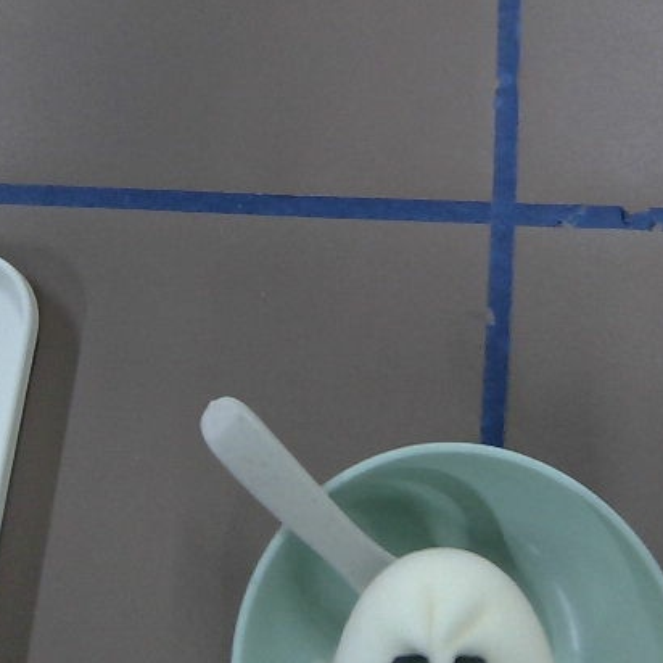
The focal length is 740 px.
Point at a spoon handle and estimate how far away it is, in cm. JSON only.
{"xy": [237, 435], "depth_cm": 21.9}
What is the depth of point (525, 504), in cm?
24.4
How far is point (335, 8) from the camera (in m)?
0.343
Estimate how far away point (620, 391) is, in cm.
28.6
